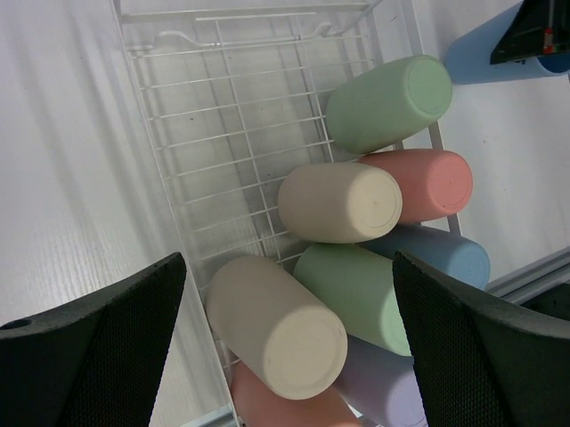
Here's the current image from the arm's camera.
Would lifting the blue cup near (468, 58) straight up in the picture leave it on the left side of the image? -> no
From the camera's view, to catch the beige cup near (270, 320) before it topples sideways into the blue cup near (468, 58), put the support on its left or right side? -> right
